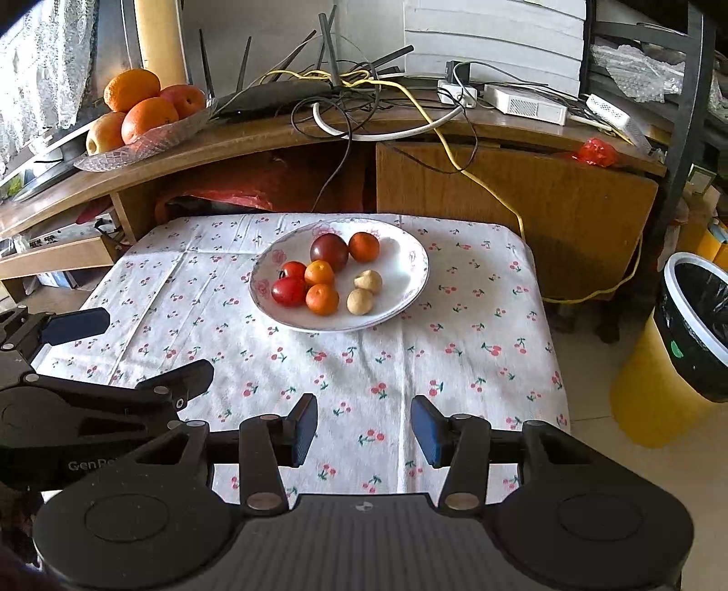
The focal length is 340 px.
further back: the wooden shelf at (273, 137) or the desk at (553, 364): the wooden shelf
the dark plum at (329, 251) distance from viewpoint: 346 millimetres
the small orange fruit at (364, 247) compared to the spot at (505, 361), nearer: the spot at (505, 361)
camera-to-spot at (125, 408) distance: 102 millimetres
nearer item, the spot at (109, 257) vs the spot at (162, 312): the spot at (162, 312)
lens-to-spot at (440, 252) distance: 384 millimetres
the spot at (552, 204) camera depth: 393 millimetres
